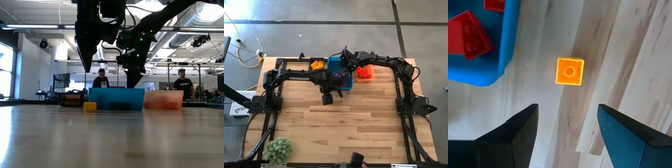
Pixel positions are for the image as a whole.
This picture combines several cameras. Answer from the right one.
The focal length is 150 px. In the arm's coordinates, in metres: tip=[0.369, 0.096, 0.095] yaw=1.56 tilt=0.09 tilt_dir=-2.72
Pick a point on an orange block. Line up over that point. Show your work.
Orange block: pixel (569, 71)
Going straight down, the gripper lands at: (567, 82)
Error right in the image ≈ 0.002 m
Error up in the image ≈ 0.013 m
Image right, in the arm's axes = (cos(yaw), sin(yaw)) = (cos(1.56), sin(1.56)) = (0.011, 1.000)
Image up, in the arm's axes = (-sin(yaw), cos(yaw)) = (-1.000, 0.011)
Move = error right · image right + error up · image up = 0.002 · (0.011, 1.000) + 0.013 · (-1.000, 0.011) = (-0.013, 0.002) m
Target = tip + move = (0.369, 0.096) + (-0.013, 0.002) = (0.356, 0.098) m
Length of the move = √((-0.013)² + 0.002²) = 0.013 m
Lined up already (within 0.02 m)? 0.013 < 0.02, so yes
